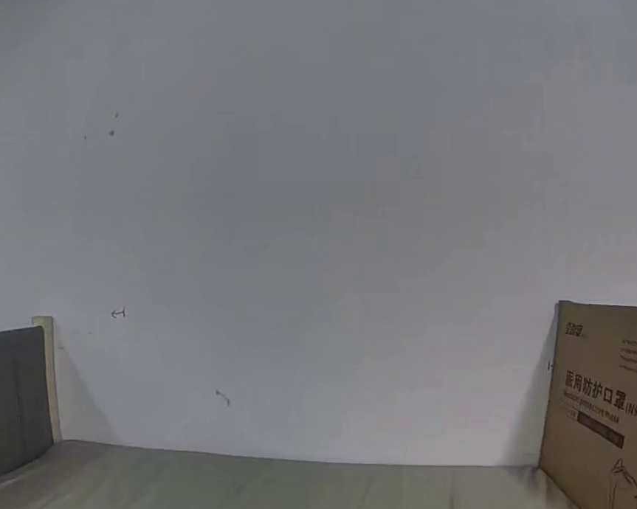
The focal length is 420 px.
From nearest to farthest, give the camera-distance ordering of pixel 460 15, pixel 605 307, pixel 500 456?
pixel 605 307 < pixel 500 456 < pixel 460 15

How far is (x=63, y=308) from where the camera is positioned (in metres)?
1.18

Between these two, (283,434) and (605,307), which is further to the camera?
(283,434)

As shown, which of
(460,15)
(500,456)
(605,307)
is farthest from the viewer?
(460,15)

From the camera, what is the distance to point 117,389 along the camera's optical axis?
3.719 ft

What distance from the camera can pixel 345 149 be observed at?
1132 mm

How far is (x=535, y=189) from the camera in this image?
106.4 centimetres

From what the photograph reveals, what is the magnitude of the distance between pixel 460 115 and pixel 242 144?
1.956ft

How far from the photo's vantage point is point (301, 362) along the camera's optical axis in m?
1.08

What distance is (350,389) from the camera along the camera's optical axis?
3.492 ft

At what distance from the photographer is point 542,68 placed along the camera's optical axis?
1.09m

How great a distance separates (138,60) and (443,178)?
3.341 feet

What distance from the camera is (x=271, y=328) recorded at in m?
1.10

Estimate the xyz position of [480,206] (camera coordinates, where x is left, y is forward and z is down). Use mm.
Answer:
(-427, 1079, -143)

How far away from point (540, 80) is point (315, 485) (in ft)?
4.21

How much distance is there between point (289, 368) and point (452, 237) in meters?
0.56

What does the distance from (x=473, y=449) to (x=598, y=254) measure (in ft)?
2.21

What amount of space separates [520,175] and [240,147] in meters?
0.77

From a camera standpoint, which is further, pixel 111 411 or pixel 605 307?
pixel 111 411

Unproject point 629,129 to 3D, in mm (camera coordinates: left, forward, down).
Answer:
(-906, 1036, -455)

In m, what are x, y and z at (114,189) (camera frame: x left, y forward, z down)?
(0.611, 1.192, -0.220)

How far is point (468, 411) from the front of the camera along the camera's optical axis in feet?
3.37
